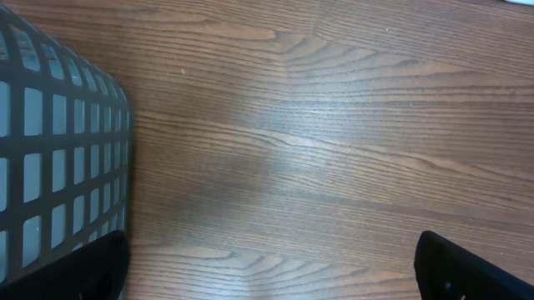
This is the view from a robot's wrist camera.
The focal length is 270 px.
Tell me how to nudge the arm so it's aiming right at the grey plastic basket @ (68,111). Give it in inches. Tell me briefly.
Shift 5.2 in to the left and 0.7 in up.
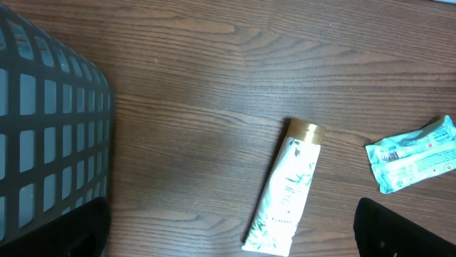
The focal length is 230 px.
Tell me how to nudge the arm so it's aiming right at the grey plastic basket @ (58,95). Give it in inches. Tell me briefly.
Shift 5.2 in to the left and 0.7 in up.
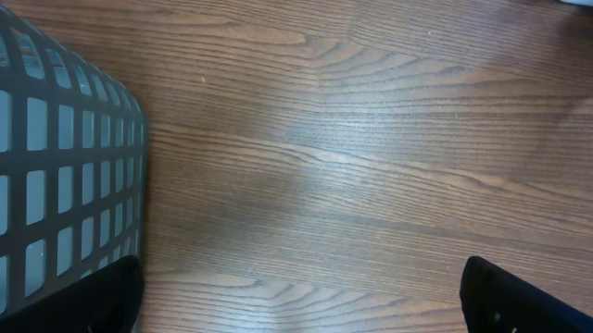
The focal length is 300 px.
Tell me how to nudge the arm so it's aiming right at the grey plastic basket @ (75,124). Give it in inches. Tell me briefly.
Shift 5.2 in to the left and 0.7 in up.
